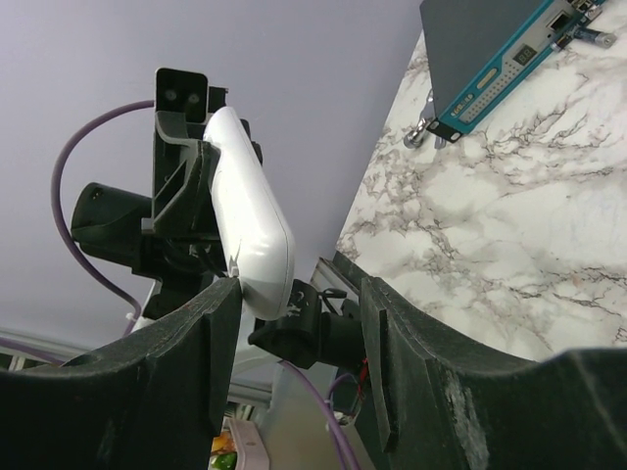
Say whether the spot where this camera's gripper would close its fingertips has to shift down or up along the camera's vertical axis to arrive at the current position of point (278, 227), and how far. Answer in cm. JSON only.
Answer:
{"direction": "up", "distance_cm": 2.3}

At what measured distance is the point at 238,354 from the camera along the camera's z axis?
0.463m

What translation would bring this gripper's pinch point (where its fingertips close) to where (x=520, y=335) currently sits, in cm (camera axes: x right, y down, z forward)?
(16.3, 5.6, 14.4)

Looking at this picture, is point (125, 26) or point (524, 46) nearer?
point (524, 46)

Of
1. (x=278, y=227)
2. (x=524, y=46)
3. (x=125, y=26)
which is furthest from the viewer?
(x=125, y=26)

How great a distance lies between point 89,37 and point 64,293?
438mm

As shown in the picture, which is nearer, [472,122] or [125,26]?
[472,122]

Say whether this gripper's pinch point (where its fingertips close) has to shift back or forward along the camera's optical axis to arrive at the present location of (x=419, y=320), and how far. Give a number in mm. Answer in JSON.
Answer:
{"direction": "back", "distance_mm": 53}

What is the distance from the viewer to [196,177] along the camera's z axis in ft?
0.683

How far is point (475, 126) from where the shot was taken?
1.431ft

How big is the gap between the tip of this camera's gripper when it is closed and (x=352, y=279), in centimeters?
47.9

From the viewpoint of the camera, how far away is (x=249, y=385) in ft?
2.572

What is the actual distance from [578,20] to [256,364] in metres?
0.490

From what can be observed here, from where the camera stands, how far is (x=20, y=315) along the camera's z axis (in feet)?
2.252

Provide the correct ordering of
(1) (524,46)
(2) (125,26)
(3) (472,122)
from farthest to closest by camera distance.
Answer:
(2) (125,26), (3) (472,122), (1) (524,46)

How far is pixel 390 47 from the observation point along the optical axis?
2.341 ft

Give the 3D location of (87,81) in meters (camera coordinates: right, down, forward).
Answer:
(-0.371, -0.253, 0.619)

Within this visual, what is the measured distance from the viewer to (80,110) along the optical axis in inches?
24.63

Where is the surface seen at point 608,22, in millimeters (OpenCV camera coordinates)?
(241, -177, 314)

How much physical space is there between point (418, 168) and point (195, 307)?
18.30 inches

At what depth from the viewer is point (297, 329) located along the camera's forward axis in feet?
1.359

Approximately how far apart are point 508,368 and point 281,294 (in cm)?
9.9

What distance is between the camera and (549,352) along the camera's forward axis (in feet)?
0.876

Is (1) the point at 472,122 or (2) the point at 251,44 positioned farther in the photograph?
(2) the point at 251,44

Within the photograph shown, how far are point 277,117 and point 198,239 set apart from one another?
0.480m

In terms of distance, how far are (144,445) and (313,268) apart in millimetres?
708

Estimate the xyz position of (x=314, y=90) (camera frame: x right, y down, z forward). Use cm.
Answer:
(-0.2, -26.7, 70.0)
